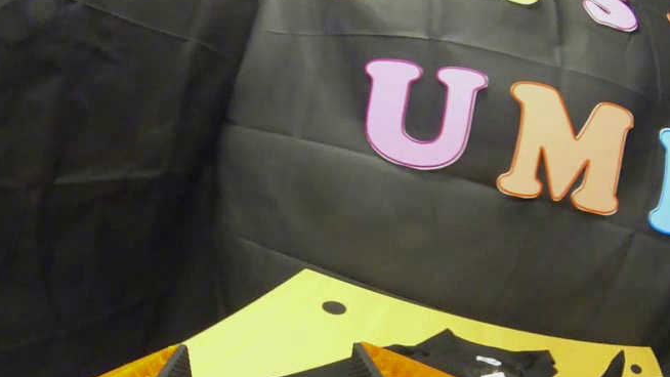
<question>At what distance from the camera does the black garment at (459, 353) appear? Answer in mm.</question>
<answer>About 449 mm.</answer>
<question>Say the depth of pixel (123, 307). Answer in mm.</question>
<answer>Its depth is about 601 mm.</answer>
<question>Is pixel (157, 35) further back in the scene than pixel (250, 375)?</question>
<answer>Yes</answer>
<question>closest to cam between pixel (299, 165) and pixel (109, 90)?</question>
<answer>That's pixel (109, 90).</answer>
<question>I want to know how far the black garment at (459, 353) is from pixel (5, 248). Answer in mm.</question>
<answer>Best guess: 776 mm.</answer>
